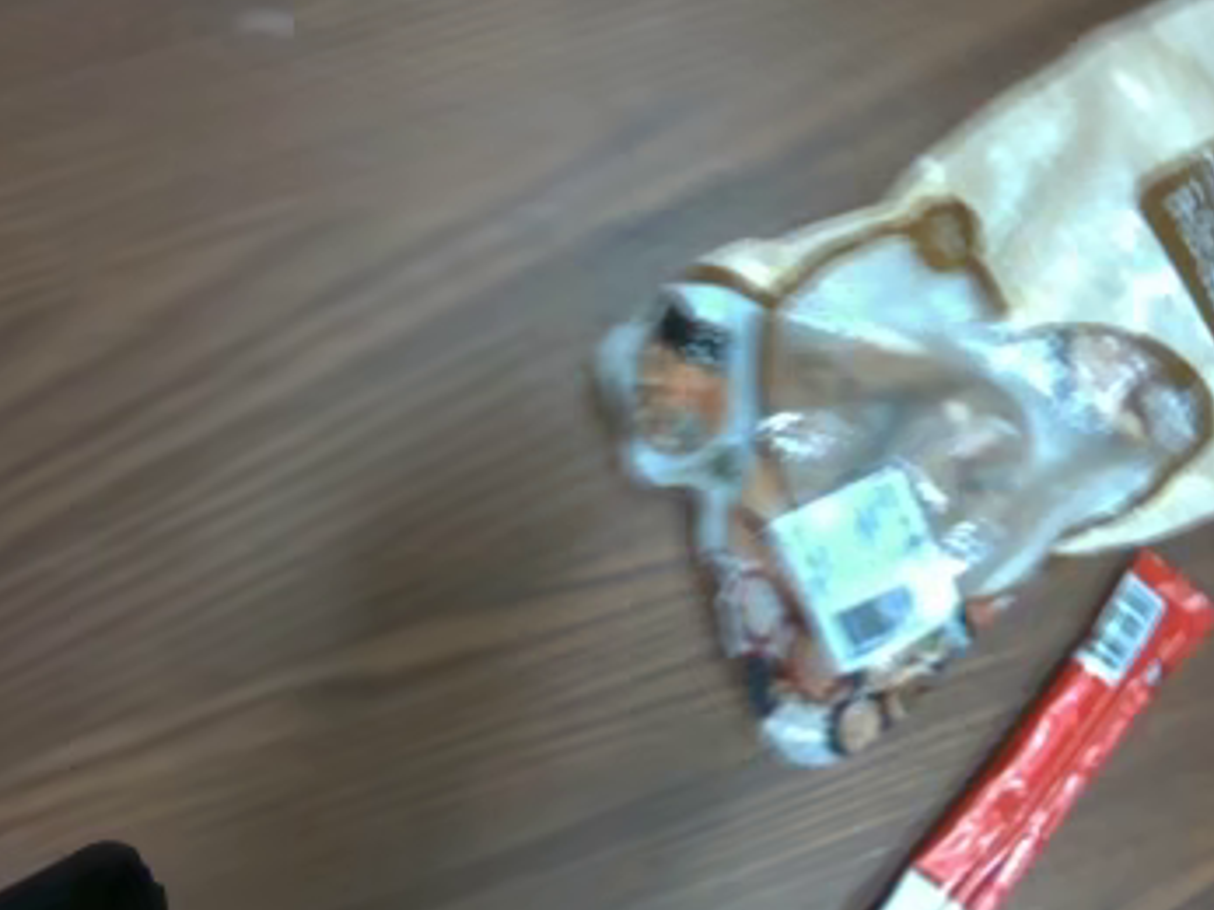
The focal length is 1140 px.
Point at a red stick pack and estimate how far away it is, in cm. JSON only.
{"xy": [970, 859], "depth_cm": 35.5}
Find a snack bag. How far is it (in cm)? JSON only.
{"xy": [1065, 358], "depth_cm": 33.8}
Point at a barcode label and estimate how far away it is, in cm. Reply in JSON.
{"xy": [1117, 642], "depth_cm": 35.6}
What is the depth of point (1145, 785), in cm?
37.2
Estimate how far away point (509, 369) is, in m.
0.336
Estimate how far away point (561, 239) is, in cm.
33.7
